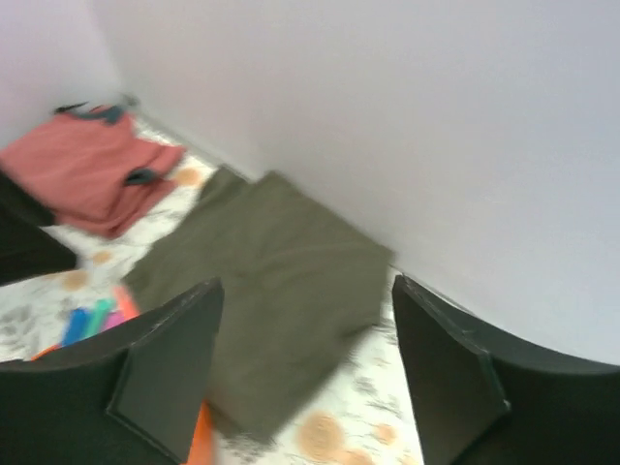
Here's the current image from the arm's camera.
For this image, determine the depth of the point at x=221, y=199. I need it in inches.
roughly 18.1in
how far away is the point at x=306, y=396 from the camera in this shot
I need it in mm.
roughly 331mm
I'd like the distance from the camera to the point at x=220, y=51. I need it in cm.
roughly 46.3cm
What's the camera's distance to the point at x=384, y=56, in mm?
roughly 330mm
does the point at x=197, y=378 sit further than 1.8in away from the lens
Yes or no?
yes
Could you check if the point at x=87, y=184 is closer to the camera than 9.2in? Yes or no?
no
